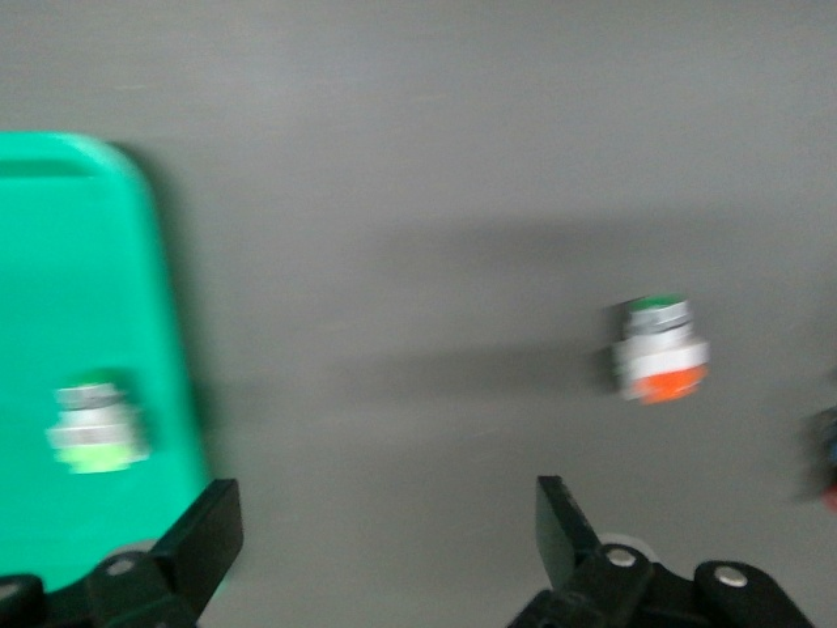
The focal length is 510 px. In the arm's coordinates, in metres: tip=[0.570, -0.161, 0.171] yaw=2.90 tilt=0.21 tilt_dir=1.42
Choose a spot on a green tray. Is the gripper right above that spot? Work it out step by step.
Green tray: at (85, 300)
Going straight down, the gripper lands at: (401, 334)
Offset right in the picture ≈ -0.202 m
Offset up in the picture ≈ 0.029 m
Picture right, in the arm's axes = (cos(yaw), sin(yaw)) = (cos(2.90), sin(2.90)) = (-0.971, 0.239)
Picture up, in the arm's axes = (-sin(yaw), cos(yaw)) = (-0.239, -0.971)
Move = offset right * picture right + offset up * picture up = -0.202 * (-0.971, 0.239) + 0.029 * (-0.239, -0.971) = (0.189, -0.076) m
Goal = tip + move = (0.570, -0.161) + (0.189, -0.076) = (0.759, -0.237) m
Distance to move = sqrt(0.189^2 + (-0.076)^2) = 0.204 m
Lined up (within 0.02 m)? 0.204 >= 0.02, so no
